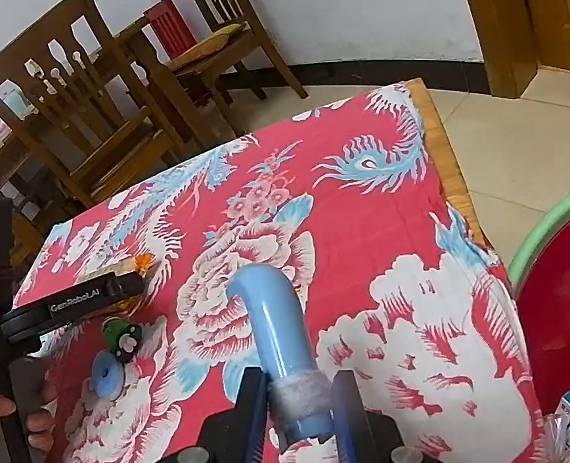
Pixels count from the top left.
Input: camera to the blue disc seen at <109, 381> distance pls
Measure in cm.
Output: Close to 25.7 cm.
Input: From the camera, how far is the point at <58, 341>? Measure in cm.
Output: Maybe 33.9 cm.
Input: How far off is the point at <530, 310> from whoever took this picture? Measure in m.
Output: Looks like 0.227 m.
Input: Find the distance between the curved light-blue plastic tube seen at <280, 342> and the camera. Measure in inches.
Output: Close to 4.7 in.
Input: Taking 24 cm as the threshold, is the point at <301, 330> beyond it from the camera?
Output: No.
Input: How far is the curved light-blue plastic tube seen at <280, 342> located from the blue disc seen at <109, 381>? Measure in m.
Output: Estimated: 0.199 m.
